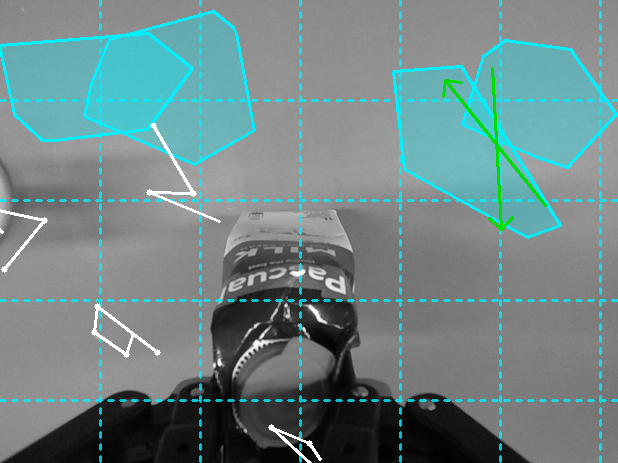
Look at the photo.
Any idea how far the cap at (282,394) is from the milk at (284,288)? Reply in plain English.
Roughly 32 millimeters.

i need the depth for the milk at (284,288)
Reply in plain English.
The milk at (284,288) sits about 122 millimeters away.

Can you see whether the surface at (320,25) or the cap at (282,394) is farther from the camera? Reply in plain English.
The surface at (320,25) is further away.

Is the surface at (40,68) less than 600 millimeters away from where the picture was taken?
yes

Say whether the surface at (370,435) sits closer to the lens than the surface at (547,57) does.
yes

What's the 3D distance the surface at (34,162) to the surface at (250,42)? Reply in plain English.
Roughly 220 millimeters.

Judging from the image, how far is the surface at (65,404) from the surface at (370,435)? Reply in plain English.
Just about 387 millimeters.

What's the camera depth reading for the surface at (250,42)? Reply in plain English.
The surface at (250,42) sits about 330 millimeters away.

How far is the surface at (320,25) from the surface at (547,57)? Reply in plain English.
It comes to 214 millimeters.

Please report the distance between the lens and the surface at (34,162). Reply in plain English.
The depth is 331 millimeters.

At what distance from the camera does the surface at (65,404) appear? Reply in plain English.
The camera is 358 millimeters from the surface at (65,404).

